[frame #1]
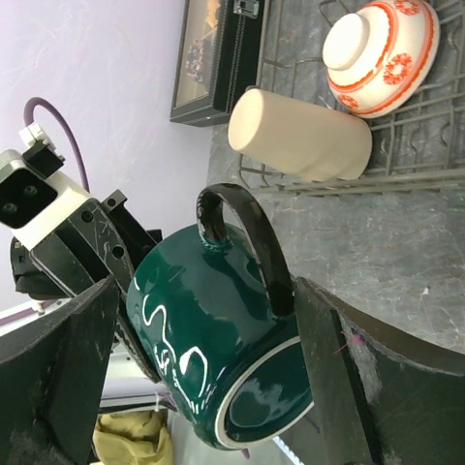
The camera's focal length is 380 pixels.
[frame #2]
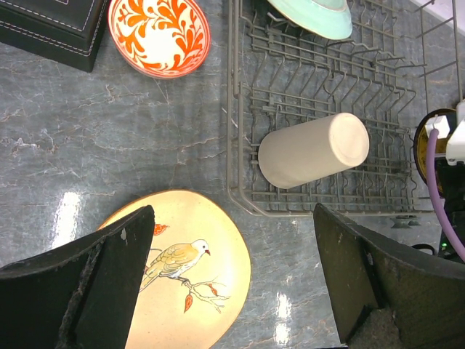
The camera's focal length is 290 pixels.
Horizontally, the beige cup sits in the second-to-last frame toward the right.
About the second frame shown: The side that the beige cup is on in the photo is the right.
